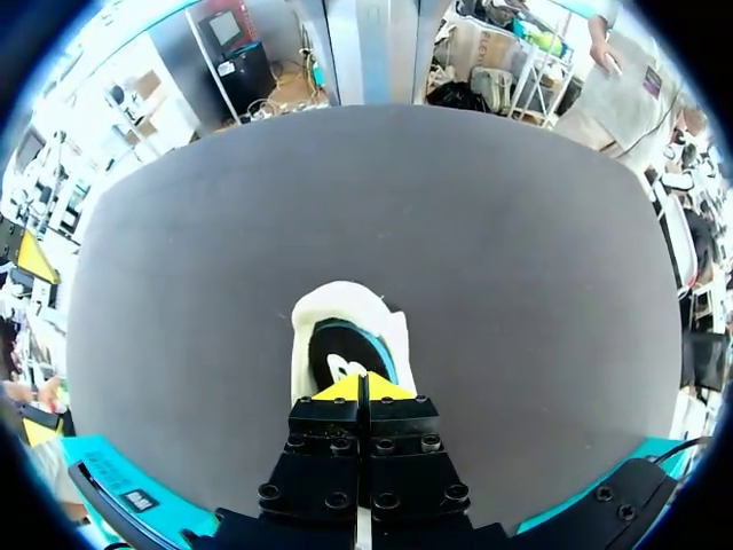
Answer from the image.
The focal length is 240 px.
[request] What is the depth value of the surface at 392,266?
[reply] Close to 247 mm.
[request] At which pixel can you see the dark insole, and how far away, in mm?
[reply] 338,351, 140 mm
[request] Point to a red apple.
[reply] I don't see the red apple anywhere in the frame.
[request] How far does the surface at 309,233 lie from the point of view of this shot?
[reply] It's 264 mm away.
